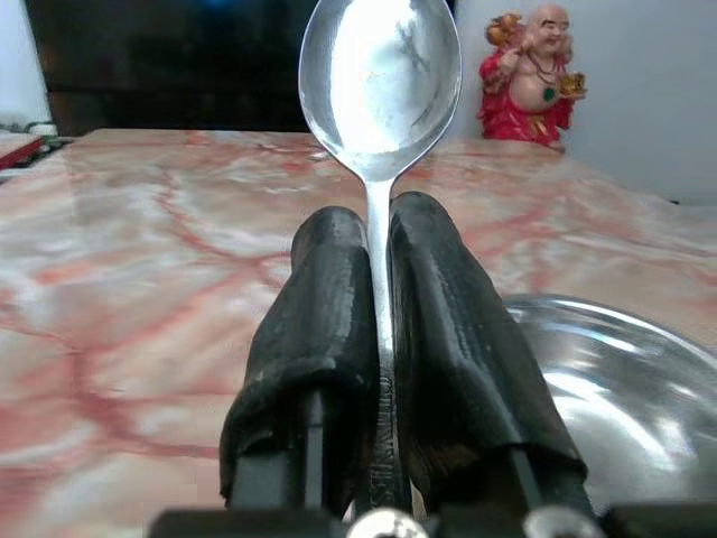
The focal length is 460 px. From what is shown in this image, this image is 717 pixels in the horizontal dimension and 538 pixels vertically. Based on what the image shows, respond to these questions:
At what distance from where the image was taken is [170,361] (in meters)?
0.279

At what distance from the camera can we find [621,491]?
212 millimetres

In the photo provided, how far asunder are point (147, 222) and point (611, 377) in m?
0.427

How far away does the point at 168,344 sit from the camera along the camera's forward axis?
0.292 m

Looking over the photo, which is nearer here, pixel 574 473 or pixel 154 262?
pixel 574 473

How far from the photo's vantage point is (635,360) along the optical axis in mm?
251

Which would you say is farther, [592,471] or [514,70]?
[514,70]

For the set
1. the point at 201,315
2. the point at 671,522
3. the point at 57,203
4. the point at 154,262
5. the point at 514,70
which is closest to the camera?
the point at 671,522

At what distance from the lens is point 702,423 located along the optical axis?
0.726 feet

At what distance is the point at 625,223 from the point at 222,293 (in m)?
0.491

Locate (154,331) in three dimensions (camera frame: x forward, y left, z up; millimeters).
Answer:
(303, 135, -45)

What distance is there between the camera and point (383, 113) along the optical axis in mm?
118

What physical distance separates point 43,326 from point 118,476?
147 mm

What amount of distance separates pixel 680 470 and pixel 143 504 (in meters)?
0.248

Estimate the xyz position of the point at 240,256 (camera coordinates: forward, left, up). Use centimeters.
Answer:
(40.8, 10.4, 0.8)

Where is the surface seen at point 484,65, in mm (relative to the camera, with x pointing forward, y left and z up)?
(1320, -380, 584)

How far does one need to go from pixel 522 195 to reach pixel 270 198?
34.7 cm

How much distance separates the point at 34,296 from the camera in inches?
13.02

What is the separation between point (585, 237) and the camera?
0.504 metres

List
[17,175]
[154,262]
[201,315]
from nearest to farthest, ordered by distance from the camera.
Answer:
1. [201,315]
2. [154,262]
3. [17,175]

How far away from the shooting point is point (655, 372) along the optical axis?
24.4cm

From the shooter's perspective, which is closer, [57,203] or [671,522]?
[671,522]

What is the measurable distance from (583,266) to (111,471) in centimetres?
41.5
